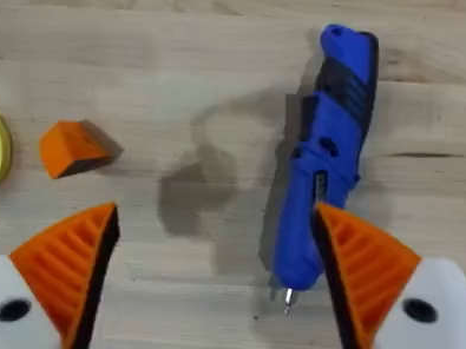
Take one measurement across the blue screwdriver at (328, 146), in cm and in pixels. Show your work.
Physical size ≈ 20.0 cm
Endpoints: (298, 290), (354, 29)
Size in the image = √((354 − 298)² + (290 − 29)²) = 267 px
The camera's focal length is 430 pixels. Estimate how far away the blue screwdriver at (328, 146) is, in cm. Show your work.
Distance from the camera = focal length × physical size / size in the image = 430 × 20.0 / 267 = 32.2 cm
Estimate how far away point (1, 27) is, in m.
0.355
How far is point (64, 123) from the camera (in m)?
0.326
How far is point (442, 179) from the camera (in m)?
0.362
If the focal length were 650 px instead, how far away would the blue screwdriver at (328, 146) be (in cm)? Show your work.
Distance from the camera = focal length × physical size / size in the image = 650 × 20.0 / 267 = 48.7 cm
